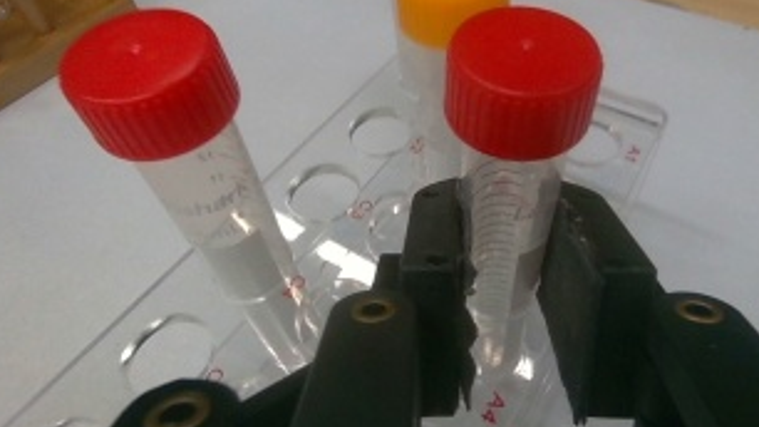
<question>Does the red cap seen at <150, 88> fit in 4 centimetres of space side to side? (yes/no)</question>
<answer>yes</answer>
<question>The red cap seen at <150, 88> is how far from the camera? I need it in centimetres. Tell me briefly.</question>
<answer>Looking through the camera, the red cap seen at <150, 88> is about 6.7 centimetres away.</answer>
